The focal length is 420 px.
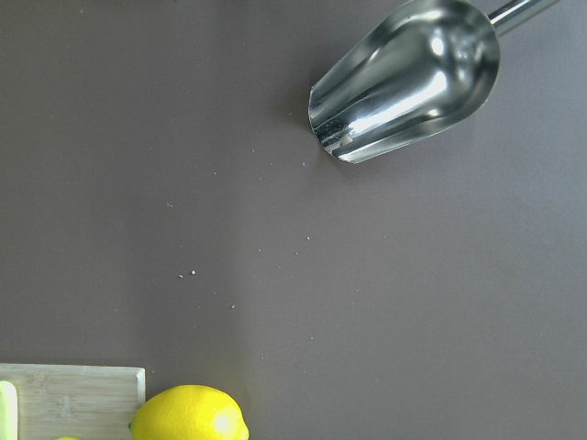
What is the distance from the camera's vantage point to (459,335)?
1.202 feet

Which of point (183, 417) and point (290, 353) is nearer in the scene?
point (183, 417)

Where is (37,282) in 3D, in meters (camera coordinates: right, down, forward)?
(-0.221, 0.055, 0.363)

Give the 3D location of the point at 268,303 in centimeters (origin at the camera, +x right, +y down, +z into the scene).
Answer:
(-2.3, 7.3, 36.4)

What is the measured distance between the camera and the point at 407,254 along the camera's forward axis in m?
0.36

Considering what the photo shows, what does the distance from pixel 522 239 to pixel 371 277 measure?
0.13 m

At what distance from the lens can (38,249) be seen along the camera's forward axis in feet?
1.18

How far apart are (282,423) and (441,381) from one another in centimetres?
14.4

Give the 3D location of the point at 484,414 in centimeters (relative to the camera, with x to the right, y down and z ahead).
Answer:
(16.6, 17.2, 37.1)

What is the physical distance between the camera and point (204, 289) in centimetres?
36.3

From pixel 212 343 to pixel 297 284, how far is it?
0.09 metres

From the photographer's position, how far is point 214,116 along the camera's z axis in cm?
35.4

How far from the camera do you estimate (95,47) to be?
0.35 metres

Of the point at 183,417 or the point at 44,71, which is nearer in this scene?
the point at 183,417

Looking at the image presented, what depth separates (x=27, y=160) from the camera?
0.36 meters

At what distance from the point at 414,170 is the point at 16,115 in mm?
337

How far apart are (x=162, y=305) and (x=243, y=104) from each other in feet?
0.61

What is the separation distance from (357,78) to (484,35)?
97 millimetres

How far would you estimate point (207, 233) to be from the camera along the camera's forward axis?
0.36m

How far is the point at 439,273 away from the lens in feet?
1.19

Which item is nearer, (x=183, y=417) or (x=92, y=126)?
(x=183, y=417)
